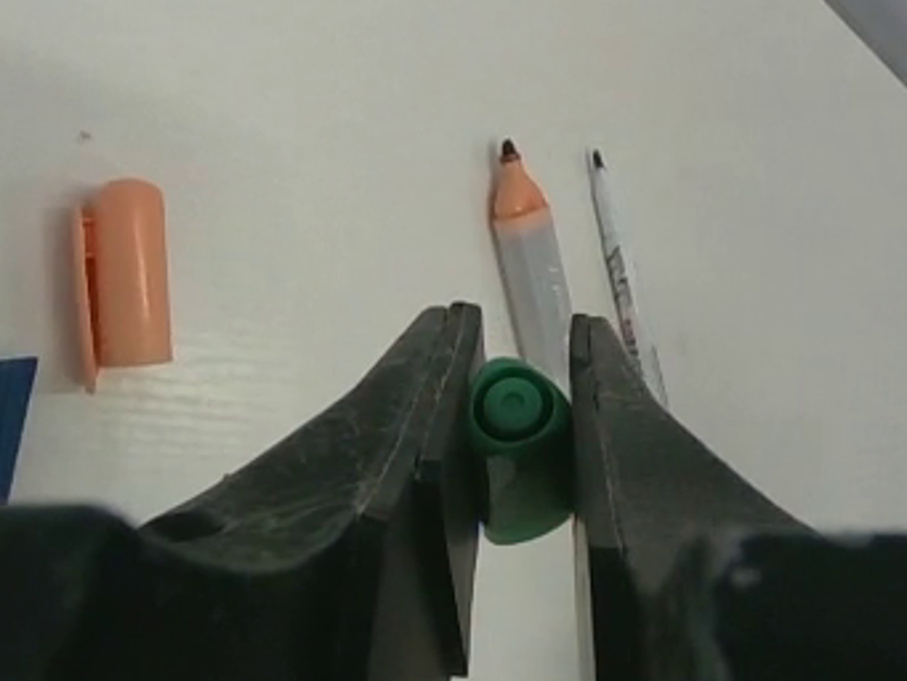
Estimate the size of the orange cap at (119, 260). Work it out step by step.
Real size ≈ 3.8 cm
Edges: (115, 182), (126, 366)
Apparent size = √((126 - 115)² + (366 - 182)²) = 184 px
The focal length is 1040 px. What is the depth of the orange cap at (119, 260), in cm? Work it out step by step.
Depth = focal length · real size / apparent size = 1040 · 3.8 / 184 = 21.5 cm
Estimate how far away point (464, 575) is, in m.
0.115
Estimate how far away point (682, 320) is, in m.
0.459
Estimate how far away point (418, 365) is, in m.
0.117
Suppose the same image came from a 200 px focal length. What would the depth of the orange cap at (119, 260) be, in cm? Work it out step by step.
Depth = focal length · real size / apparent size = 200 · 3.8 / 184 = 4.1 cm
